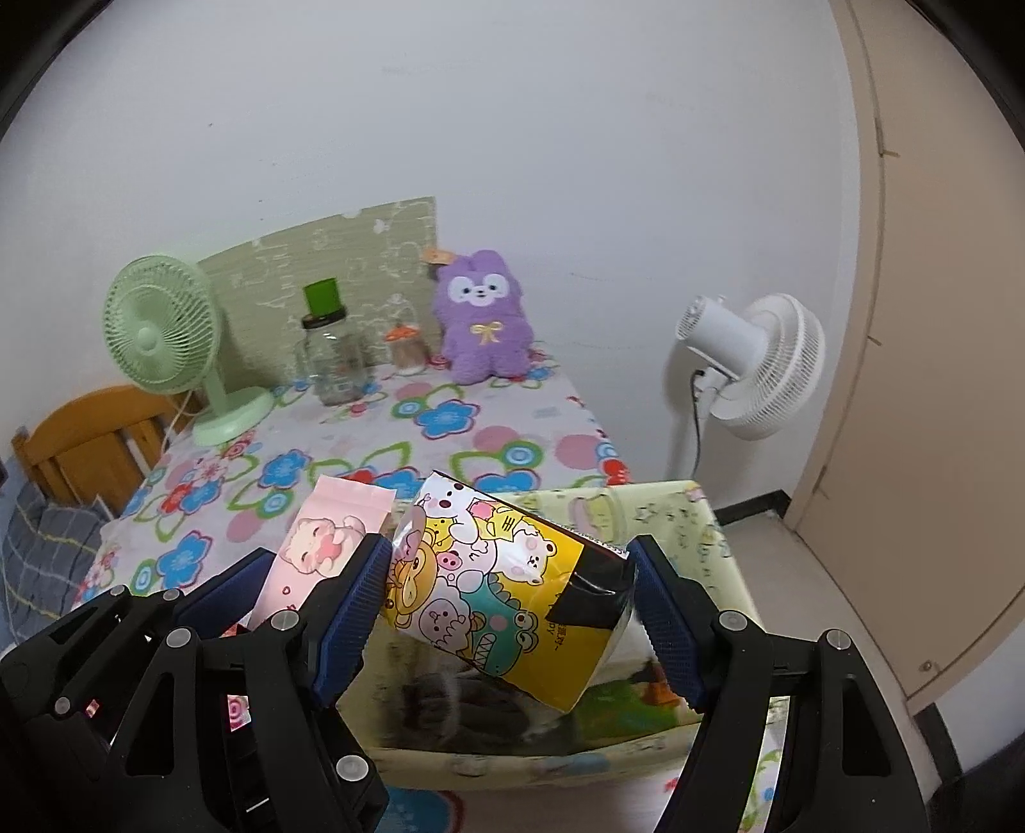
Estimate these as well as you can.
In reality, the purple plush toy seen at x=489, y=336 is 122 millimetres wide.
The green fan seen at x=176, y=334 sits 375 millimetres from the camera.
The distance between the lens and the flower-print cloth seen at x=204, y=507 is 383 millimetres.
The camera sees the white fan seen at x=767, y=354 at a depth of 565 millimetres.
